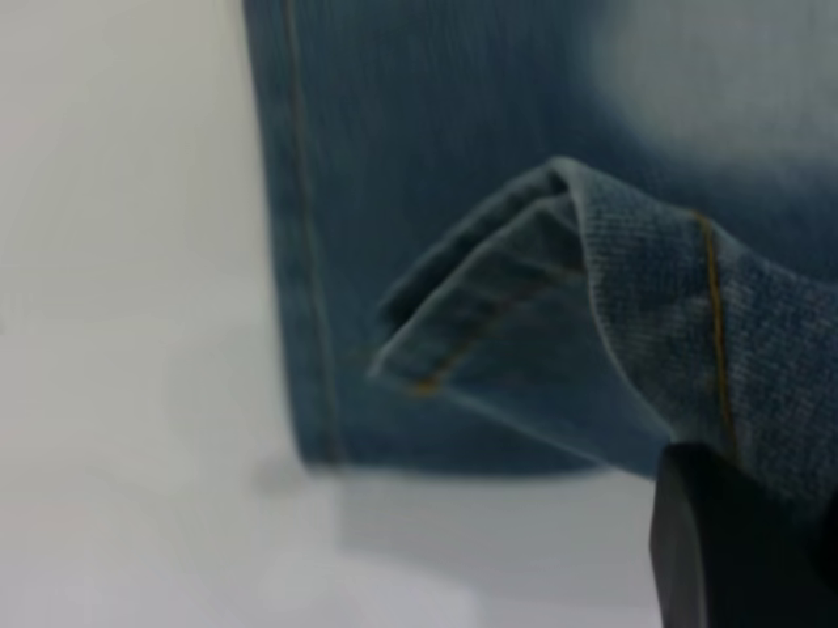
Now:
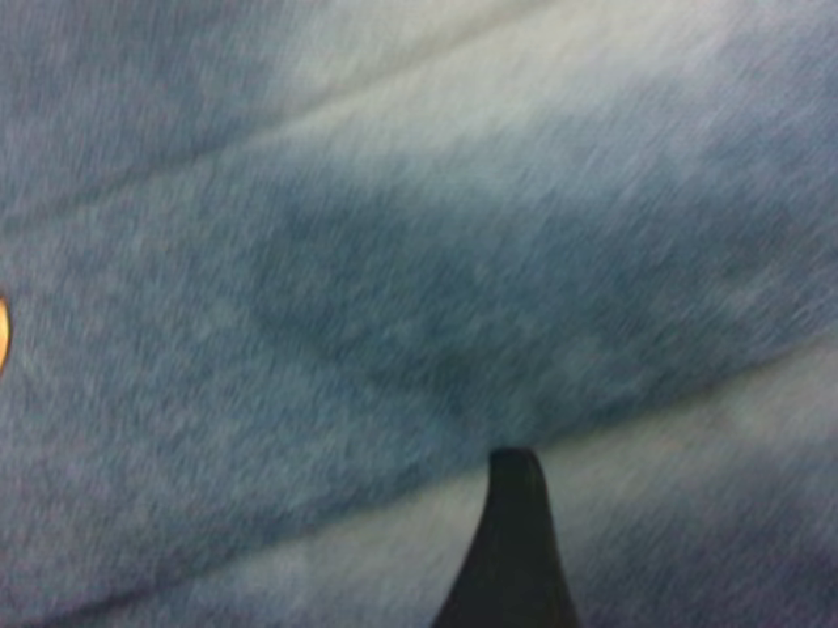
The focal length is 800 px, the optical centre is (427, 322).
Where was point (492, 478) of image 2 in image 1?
on the gripper
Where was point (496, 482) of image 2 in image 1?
on the gripper
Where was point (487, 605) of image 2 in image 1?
on the gripper
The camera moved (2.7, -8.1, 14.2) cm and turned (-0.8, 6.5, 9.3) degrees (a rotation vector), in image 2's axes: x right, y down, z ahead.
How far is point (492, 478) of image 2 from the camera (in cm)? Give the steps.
In image 1: it moves with the camera, so can't triangulate
Depth ≈ 11.4 cm
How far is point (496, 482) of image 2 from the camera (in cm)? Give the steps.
In image 1: it moves with the camera, so can't triangulate
Depth ≈ 11.2 cm
